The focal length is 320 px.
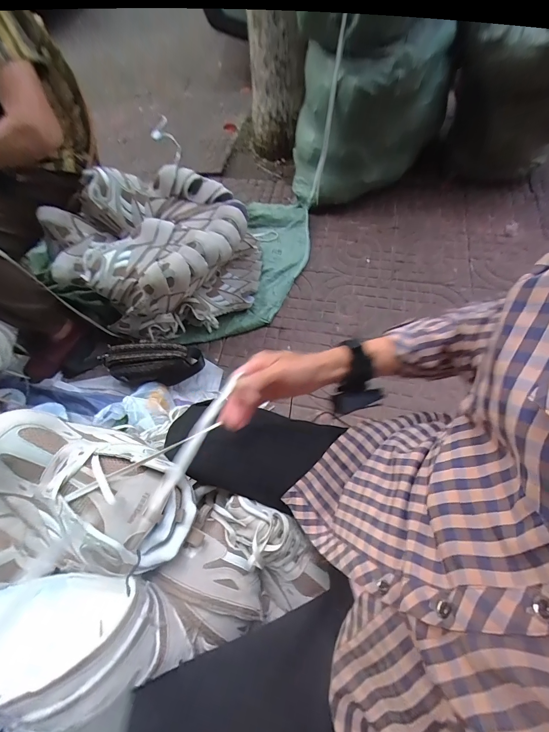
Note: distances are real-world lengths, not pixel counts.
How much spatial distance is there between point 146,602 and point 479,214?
1.340m

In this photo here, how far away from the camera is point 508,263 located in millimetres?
1009

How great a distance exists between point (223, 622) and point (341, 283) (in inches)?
36.85

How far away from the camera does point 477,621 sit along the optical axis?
0.634 feet

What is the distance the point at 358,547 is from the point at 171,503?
9.65 inches

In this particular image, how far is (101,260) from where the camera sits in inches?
29.74

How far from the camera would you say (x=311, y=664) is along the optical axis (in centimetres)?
39.3

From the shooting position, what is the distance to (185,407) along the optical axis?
0.865 m

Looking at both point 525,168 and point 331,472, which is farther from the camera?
point 525,168

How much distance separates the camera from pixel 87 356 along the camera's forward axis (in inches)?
39.27

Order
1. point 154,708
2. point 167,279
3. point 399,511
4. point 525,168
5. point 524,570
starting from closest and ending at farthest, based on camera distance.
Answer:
point 524,570, point 399,511, point 154,708, point 167,279, point 525,168

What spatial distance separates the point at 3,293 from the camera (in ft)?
2.492

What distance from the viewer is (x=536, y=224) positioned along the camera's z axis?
3.371ft

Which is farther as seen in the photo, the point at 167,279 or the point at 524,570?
the point at 167,279

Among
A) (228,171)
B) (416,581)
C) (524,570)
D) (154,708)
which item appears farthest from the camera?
(228,171)

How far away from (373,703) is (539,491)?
28.0cm

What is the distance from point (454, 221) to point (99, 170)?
107.7 cm

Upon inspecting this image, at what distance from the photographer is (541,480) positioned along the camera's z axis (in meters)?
0.177

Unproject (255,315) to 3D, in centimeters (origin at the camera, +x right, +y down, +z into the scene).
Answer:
(-6.2, -16.2, 101.6)

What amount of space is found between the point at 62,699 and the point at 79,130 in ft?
3.597

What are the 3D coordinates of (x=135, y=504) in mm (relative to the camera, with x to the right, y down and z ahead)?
(-169, 169, 389)

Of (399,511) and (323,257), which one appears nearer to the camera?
(399,511)

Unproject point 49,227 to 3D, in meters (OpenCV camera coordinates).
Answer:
(-0.543, -0.336, 0.772)
